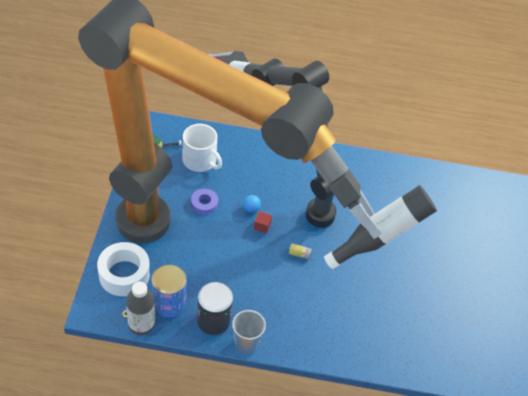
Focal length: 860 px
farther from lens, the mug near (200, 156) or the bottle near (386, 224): mug
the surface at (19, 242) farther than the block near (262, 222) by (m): 1.00
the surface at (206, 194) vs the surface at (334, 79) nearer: surface at (206, 194)
